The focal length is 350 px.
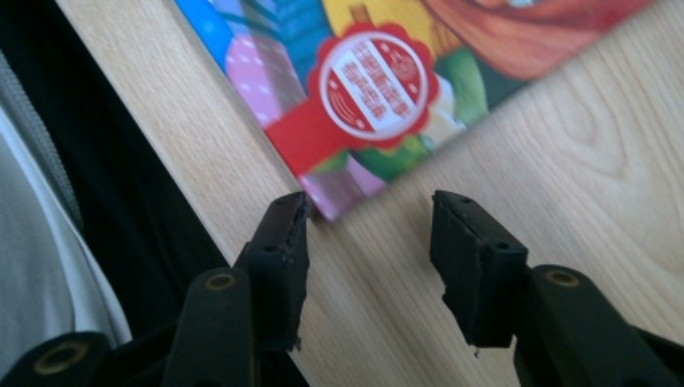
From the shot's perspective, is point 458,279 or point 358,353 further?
point 358,353

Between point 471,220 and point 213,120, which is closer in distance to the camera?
point 471,220

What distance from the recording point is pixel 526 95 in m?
0.112

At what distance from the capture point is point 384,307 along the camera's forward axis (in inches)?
4.47

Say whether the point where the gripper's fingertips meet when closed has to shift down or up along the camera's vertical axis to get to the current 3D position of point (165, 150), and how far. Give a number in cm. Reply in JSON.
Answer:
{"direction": "up", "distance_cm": 2.0}

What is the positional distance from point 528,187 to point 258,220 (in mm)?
88

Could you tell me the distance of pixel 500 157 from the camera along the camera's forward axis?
113 millimetres

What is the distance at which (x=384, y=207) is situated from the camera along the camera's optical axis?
11.3 centimetres

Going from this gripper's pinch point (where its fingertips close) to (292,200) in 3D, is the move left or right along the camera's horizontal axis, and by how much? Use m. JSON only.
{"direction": "left", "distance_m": 0.021}

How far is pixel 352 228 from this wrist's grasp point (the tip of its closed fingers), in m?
0.007

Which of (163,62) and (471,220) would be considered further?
(163,62)

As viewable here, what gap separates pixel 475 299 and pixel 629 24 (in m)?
0.110

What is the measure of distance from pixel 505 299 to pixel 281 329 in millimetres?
44

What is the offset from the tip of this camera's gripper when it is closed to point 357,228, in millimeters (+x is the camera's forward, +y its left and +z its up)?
(1, 4, -5)

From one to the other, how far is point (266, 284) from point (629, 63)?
0.428 ft

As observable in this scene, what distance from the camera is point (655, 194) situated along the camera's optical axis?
0.113 m

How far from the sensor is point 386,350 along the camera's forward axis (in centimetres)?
11.4

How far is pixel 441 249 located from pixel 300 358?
6.2cm

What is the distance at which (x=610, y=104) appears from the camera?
112 millimetres

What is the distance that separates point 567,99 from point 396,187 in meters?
0.062

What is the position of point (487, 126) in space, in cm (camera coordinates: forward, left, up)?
(11.3, -4.7, 2.1)

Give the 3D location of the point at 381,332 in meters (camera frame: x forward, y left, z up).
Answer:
(0.114, -0.013, -0.045)

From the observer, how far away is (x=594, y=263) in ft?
0.372

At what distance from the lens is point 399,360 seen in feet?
0.373

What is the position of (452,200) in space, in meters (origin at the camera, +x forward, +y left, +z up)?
(0.084, -0.027, -0.002)
